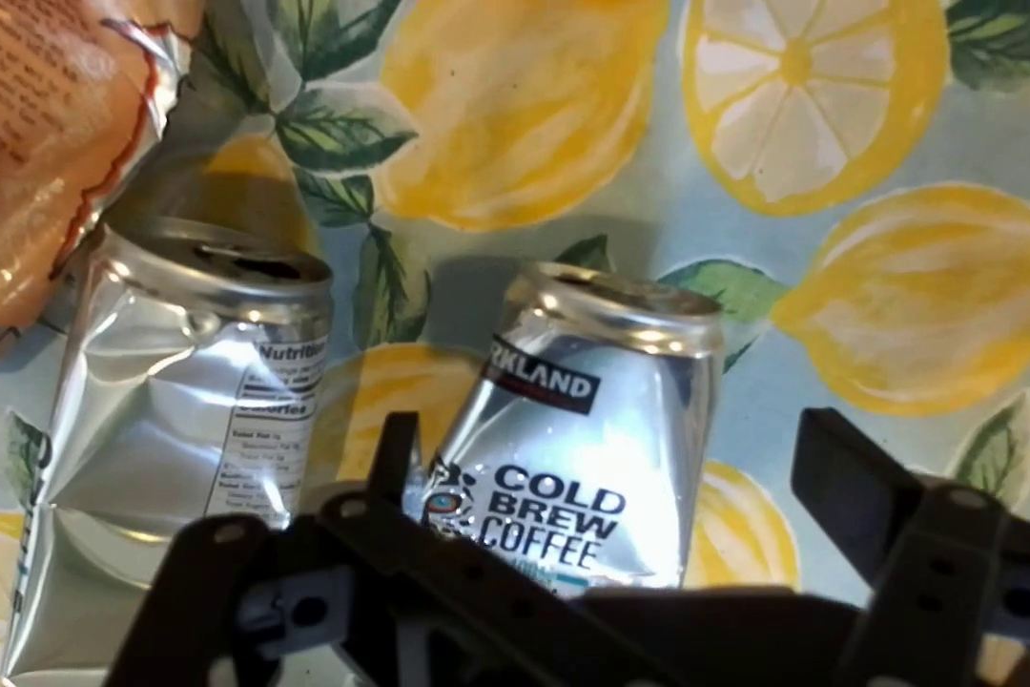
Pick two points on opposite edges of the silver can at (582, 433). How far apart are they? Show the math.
Real span ≈ 6.2 cm
Edge pixels: (461, 410), (704, 458)
Apparent span = √((704 − 461)² + (458 − 410)²) = 248 px
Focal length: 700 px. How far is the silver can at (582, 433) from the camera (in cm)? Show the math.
Distance from the camera = focal length × real span ÷ apparent span = 700 × 6.2 ÷ 248 = 17.5 cm
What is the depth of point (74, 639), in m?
0.181
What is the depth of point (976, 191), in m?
0.199
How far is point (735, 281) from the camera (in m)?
0.204
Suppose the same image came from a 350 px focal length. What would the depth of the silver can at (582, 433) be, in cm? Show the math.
Distance from the camera = focal length × real span ÷ apparent span = 350 × 6.2 ÷ 248 = 8.8 cm
